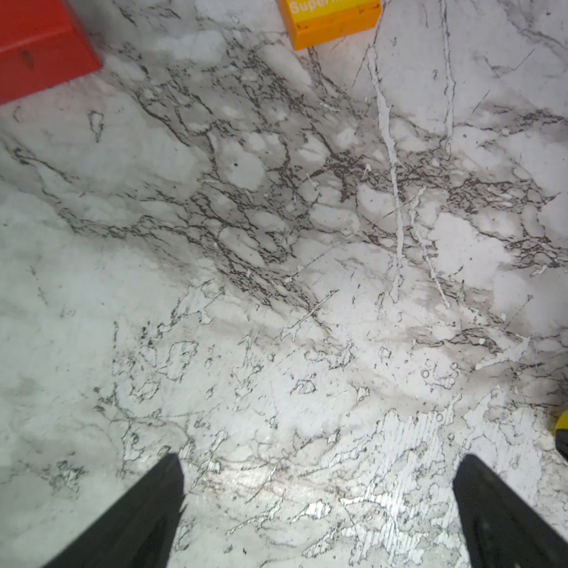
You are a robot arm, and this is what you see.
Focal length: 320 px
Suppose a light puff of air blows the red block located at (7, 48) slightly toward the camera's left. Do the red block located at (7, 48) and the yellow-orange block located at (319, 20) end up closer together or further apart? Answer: further apart
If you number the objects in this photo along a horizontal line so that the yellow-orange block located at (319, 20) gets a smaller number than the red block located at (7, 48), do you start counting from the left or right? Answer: right
